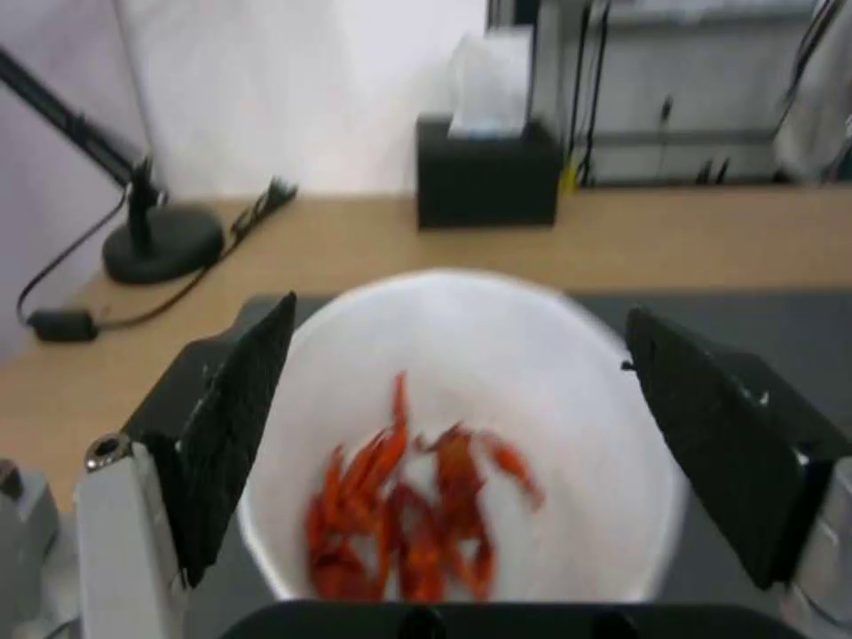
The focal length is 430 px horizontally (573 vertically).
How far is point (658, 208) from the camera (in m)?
0.686
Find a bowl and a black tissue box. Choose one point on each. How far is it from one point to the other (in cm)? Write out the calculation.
Bowl: pixel (501, 356), depth ≈ 33.2 cm
Black tissue box: pixel (495, 180), depth ≈ 59.1 cm
Offset in the image plane ≈ 16.9 cm
Depth offset = 59.1 - 33.2 = 25.9 cm
Distance = sqrt(offset in the image plane^2 + depth offset^2) = sqrt(16.9^2 + 25.9^2) = 30.9 cm
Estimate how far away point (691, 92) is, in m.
2.749
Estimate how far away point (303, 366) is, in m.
0.286
